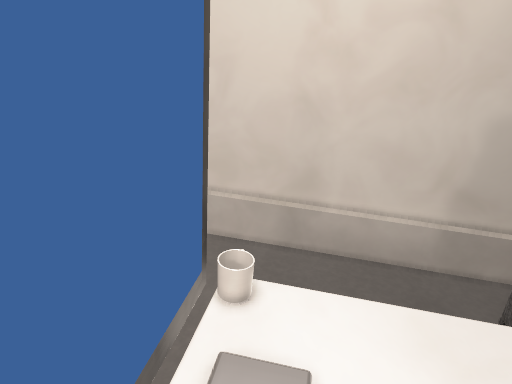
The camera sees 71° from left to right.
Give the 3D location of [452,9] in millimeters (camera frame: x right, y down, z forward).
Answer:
(987, -917, 1815)

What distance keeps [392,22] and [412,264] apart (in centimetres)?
143.6

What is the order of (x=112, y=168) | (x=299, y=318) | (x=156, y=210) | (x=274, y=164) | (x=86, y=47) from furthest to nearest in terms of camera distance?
(x=274, y=164) > (x=299, y=318) > (x=156, y=210) > (x=112, y=168) > (x=86, y=47)

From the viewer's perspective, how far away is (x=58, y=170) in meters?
0.140

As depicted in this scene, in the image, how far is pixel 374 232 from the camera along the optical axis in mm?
2269

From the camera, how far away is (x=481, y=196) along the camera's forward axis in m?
2.129

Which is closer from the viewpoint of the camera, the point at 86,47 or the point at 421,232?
the point at 86,47

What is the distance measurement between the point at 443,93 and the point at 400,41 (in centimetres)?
36.8

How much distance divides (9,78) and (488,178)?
2.427 meters

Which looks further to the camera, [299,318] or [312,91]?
[312,91]

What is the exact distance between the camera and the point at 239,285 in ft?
2.679

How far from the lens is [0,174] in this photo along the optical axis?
0.377 ft

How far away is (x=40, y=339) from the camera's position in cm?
14.4

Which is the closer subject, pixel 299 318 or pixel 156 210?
pixel 156 210

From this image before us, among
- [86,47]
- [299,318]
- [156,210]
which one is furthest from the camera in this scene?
[299,318]

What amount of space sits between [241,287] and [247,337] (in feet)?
0.370

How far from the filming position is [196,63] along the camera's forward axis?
0.865 feet

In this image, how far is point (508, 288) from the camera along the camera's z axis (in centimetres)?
217.4

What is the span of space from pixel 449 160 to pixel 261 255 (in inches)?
49.46

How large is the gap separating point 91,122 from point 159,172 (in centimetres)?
7.6

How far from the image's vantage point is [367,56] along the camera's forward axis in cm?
197.4

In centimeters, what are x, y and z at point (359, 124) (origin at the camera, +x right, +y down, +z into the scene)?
(60.7, -39.6, 211.8)

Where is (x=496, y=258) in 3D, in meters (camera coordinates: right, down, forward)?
(1.444, 0.399, 2.169)
